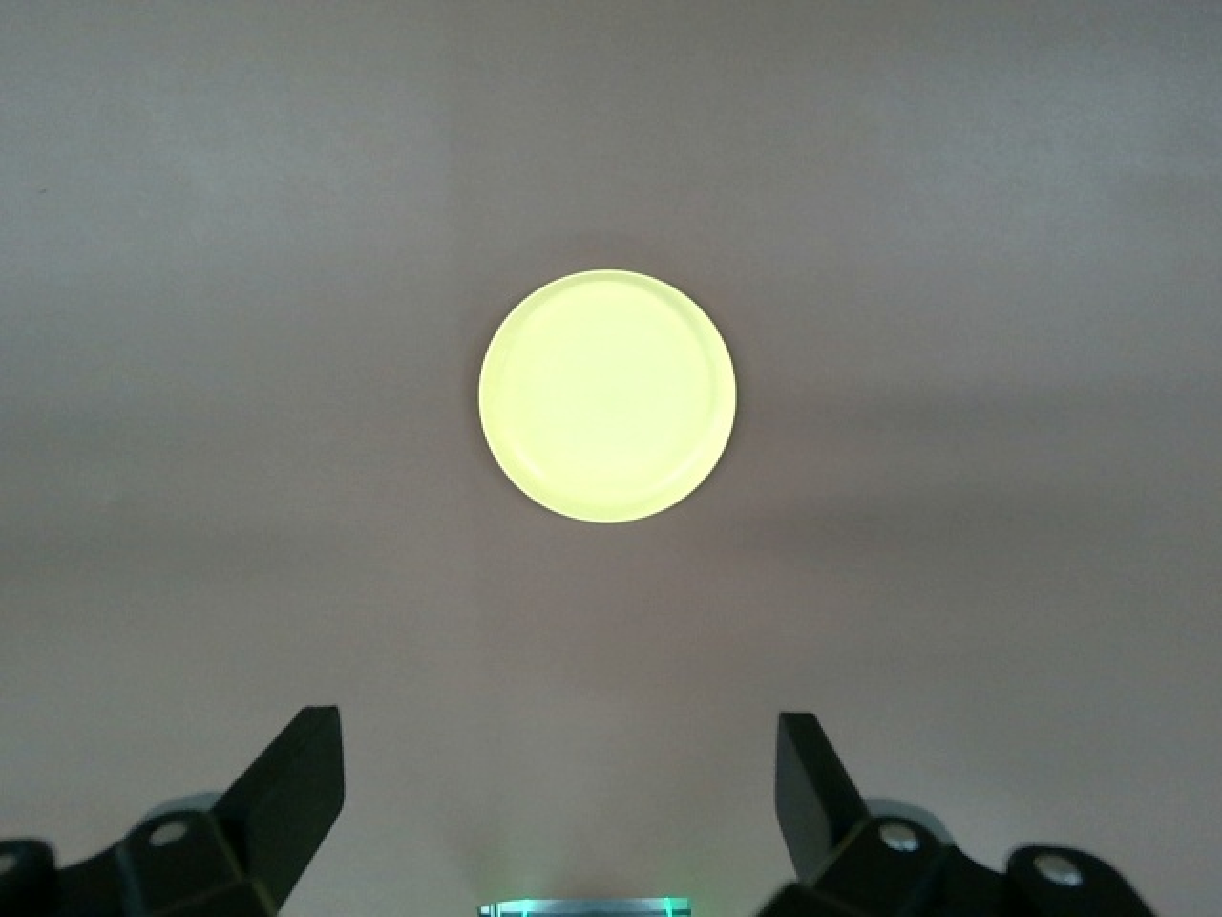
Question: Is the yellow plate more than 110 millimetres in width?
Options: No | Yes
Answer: Yes

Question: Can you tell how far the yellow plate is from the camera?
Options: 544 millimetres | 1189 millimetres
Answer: 544 millimetres

